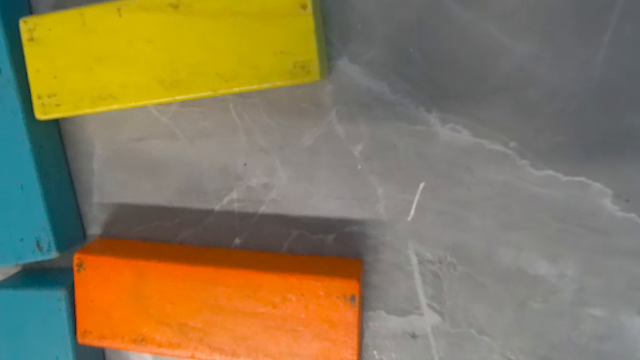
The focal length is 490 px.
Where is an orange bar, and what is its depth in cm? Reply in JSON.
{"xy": [167, 300], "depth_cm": 14.9}
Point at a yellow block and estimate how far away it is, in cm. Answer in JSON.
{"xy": [220, 37], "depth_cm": 13.5}
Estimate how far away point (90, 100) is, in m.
0.145
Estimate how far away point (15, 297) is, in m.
0.158
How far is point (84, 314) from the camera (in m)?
0.155
